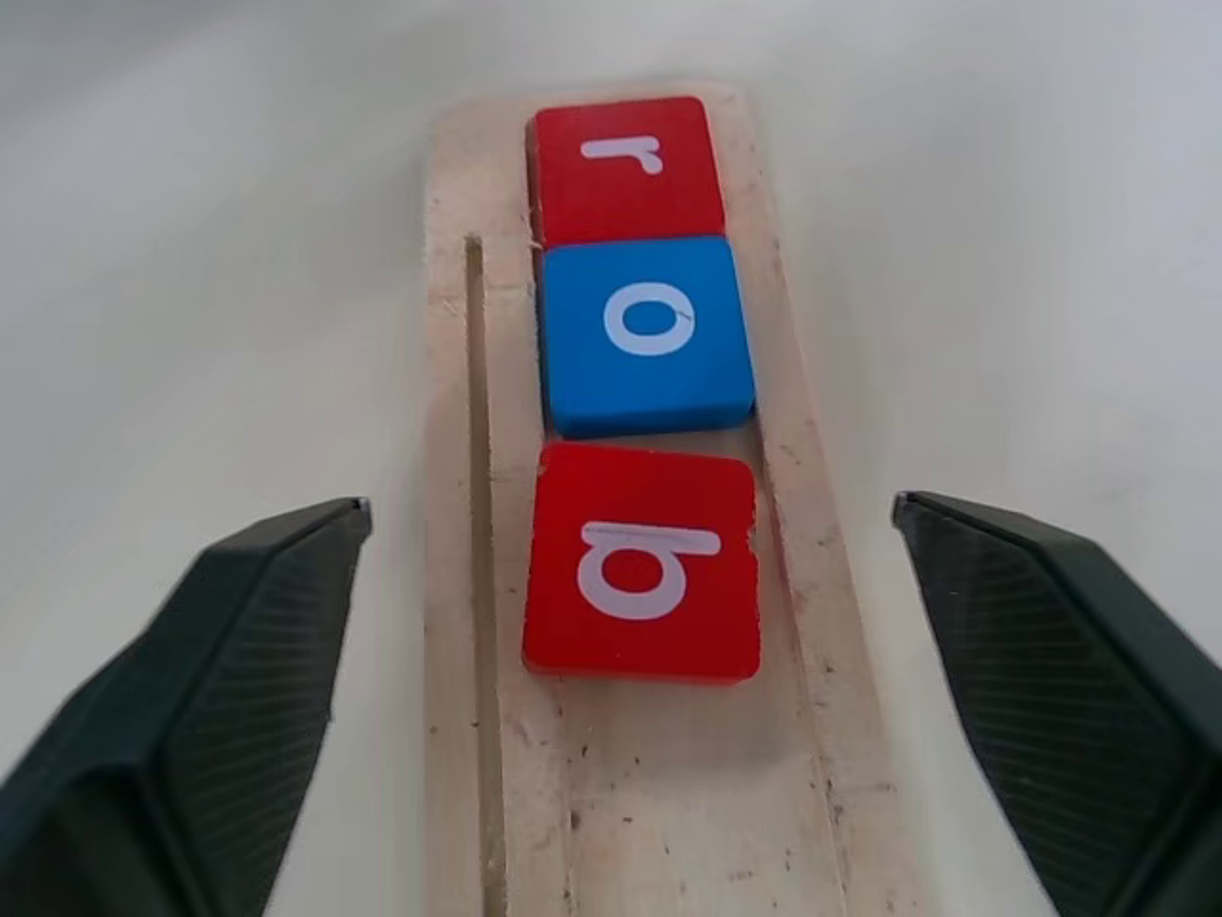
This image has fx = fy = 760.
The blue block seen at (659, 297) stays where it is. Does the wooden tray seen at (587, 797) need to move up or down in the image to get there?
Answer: Up.
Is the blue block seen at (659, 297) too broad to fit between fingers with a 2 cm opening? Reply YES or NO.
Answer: YES.
